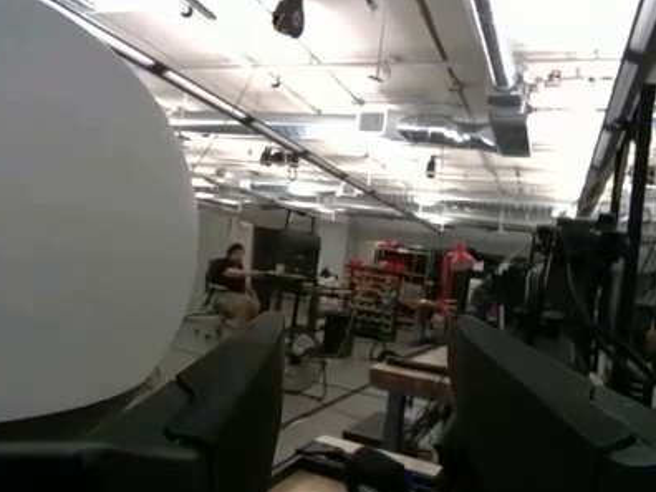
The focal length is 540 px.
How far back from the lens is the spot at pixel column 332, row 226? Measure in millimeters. 5559 millimeters, roughly.
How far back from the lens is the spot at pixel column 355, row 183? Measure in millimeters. 5409 millimeters, roughly.
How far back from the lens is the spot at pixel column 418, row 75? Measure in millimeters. 4414 millimeters, roughly.
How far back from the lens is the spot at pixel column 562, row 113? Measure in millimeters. 4499 millimeters, roughly.
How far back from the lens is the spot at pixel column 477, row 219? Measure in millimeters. 5498 millimeters, roughly.
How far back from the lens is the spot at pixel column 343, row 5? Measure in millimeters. 3658 millimeters, roughly.
